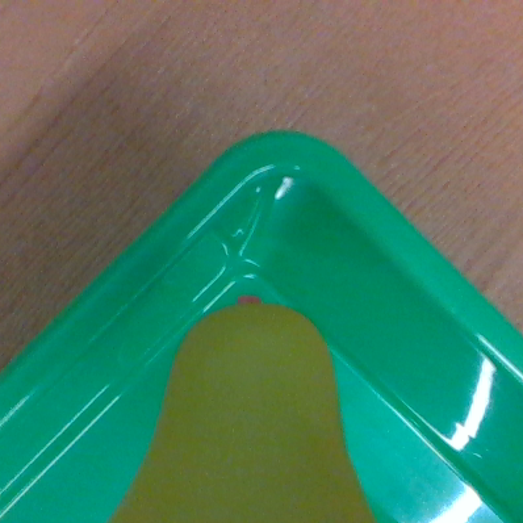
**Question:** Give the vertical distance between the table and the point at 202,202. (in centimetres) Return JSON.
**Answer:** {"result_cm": 13.0}

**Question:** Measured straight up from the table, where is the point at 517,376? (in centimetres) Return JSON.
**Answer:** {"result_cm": 13.0}

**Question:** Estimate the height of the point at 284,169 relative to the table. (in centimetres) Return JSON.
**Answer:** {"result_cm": 13.1}

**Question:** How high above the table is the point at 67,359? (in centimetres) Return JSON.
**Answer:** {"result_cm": 12.9}

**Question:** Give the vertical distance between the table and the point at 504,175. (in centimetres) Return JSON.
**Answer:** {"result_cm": 0.0}

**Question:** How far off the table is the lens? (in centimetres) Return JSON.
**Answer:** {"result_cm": 34.7}

